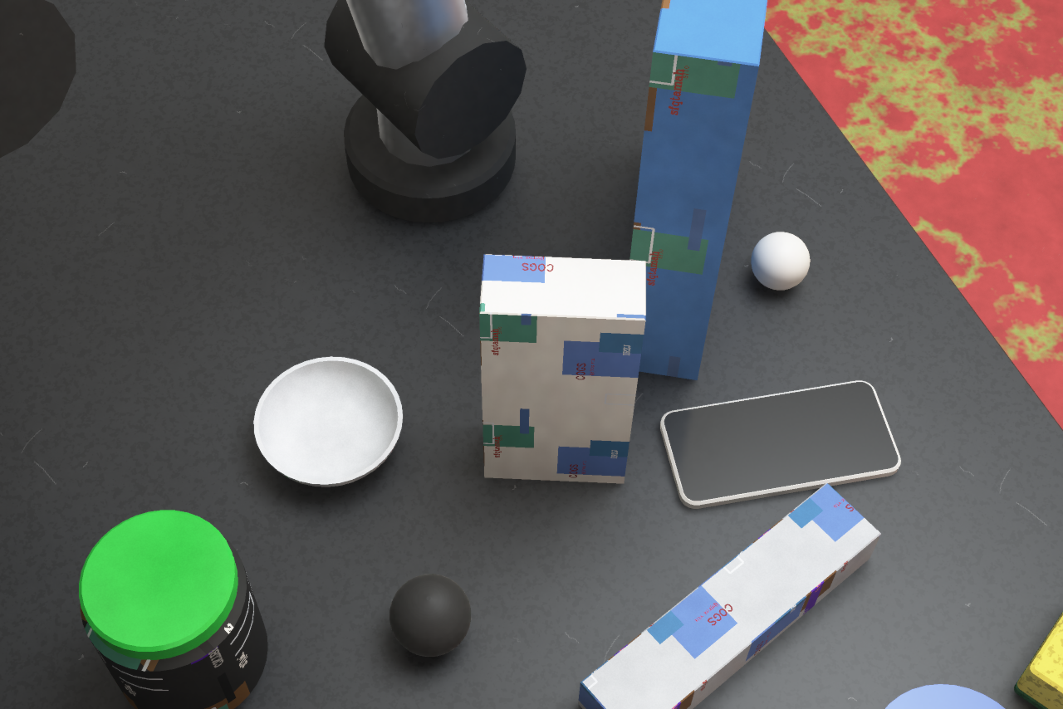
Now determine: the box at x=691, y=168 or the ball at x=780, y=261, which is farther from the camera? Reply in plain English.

For the box at x=691, y=168 versus the ball at x=780, y=261, the deeper object is the ball.

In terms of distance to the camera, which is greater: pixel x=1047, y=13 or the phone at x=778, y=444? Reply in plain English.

Between pixel x=1047, y=13 and the phone at x=778, y=444, the greater distance from the camera belongs to pixel x=1047, y=13.

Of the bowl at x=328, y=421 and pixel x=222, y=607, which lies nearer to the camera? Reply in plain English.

Comparing how far the bowl at x=328, y=421 and pixel x=222, y=607 are from the camera, the nearer is pixel x=222, y=607.

